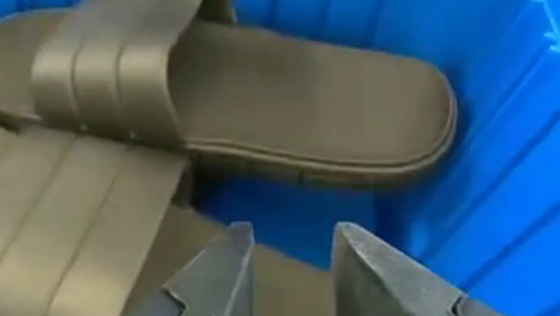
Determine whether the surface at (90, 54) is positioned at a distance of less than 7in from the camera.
nope

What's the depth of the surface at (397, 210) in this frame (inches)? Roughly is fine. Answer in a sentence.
That's 13in.

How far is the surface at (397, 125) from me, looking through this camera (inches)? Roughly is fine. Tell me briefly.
Depth: 11in.

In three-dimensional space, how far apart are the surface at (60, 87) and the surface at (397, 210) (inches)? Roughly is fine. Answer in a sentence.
My estimate is 8in.

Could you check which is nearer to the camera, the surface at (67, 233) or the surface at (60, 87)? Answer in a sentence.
Pretty sure it's the surface at (67, 233).

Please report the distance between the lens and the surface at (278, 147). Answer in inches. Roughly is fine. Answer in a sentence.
It's about 10in away.

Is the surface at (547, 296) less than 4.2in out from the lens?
nope

